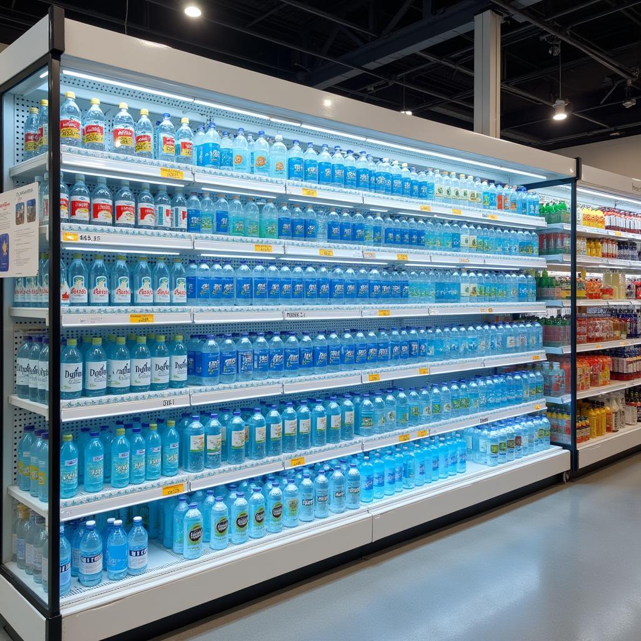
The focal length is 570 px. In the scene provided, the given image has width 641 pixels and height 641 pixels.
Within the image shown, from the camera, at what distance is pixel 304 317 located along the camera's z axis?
3305 mm

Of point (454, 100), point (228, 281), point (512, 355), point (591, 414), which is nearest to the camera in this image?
point (228, 281)

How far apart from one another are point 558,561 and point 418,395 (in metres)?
1.37

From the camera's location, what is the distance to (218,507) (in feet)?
9.59

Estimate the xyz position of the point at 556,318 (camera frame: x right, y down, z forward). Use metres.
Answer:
(2.19, -0.02, 5.25)

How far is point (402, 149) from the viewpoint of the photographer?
4.01 metres

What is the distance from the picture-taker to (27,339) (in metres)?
2.72

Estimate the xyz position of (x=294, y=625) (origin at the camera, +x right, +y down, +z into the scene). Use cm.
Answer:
(-13, 148, 274)

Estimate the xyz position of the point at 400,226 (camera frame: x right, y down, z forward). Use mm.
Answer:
(574, -668, 4035)

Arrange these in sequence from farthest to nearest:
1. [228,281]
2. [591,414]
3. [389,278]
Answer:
[591,414], [389,278], [228,281]

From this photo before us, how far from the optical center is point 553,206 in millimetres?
5238

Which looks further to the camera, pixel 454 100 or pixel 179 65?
pixel 454 100

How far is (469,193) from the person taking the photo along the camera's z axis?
4562 mm

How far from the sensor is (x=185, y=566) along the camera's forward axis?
108 inches

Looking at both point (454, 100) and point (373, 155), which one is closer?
point (373, 155)

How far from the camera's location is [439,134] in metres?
3.90

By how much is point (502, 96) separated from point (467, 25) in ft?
14.0

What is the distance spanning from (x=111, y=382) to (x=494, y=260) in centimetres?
317

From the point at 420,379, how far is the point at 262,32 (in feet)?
16.3

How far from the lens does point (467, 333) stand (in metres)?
4.60

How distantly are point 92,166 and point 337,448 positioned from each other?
2074 mm

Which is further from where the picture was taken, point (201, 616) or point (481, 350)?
point (481, 350)

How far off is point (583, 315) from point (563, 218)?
107cm
